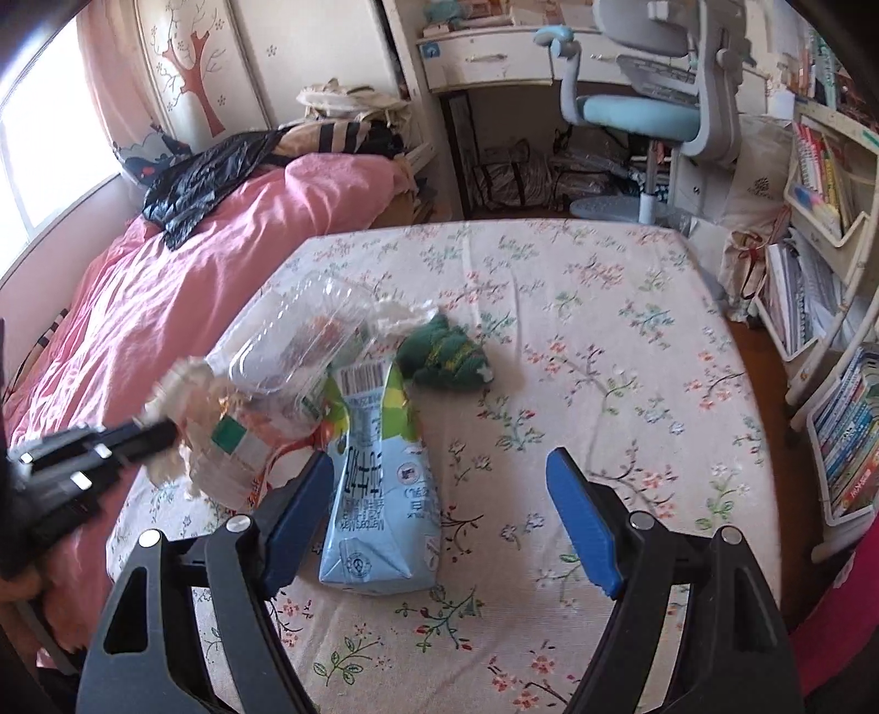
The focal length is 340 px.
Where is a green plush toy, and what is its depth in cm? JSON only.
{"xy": [438, 355], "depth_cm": 21.4}
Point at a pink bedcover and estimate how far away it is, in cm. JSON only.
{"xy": [154, 301], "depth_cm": 34.1}
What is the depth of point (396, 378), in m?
0.187
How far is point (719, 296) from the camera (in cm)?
69.9
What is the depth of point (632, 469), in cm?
15.9
